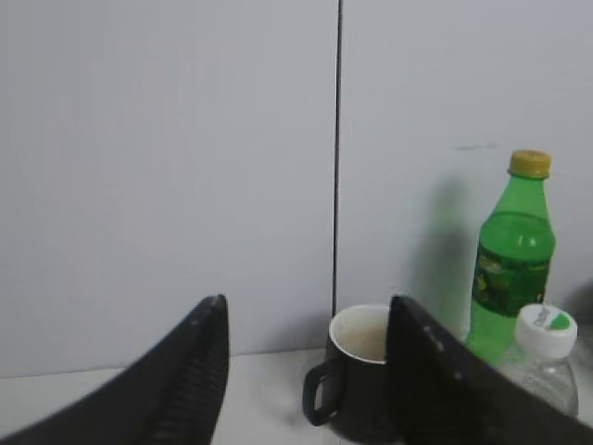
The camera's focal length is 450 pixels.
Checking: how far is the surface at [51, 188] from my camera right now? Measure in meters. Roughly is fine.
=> 0.42 m.
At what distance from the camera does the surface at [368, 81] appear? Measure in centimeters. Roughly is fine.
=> 42 cm.
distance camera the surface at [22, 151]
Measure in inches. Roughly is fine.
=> 16 in.
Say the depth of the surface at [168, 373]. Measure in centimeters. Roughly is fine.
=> 8 cm.
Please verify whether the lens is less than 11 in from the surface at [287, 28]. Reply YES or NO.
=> NO.
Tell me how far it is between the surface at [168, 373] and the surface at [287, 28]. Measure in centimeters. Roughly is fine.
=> 37 cm.
